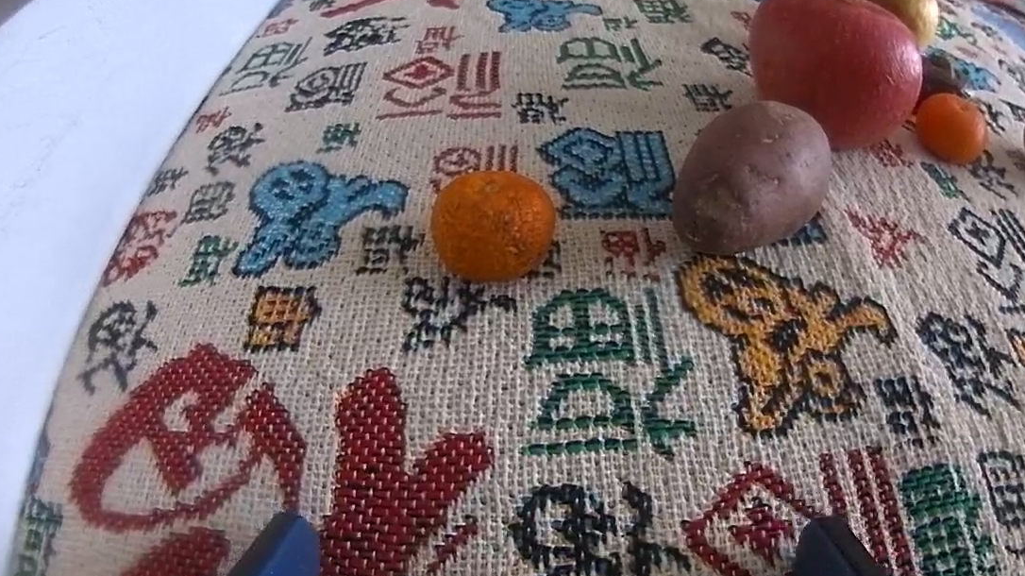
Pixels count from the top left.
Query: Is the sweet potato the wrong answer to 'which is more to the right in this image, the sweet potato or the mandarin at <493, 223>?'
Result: no
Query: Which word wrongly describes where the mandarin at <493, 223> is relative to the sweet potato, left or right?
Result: right
